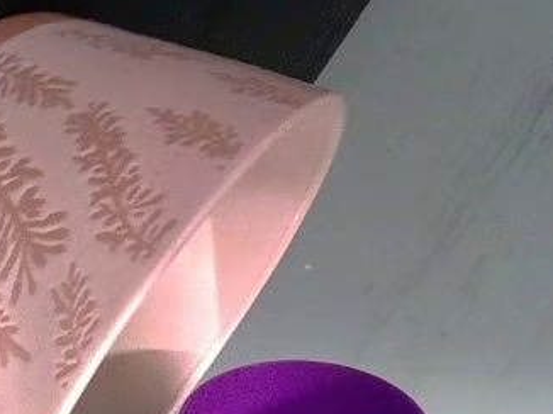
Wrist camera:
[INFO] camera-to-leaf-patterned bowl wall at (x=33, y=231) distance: 12.4 centimeters
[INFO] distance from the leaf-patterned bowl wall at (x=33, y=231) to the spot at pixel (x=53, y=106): 2.9 centimeters
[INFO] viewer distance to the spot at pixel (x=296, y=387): 16.2 centimeters
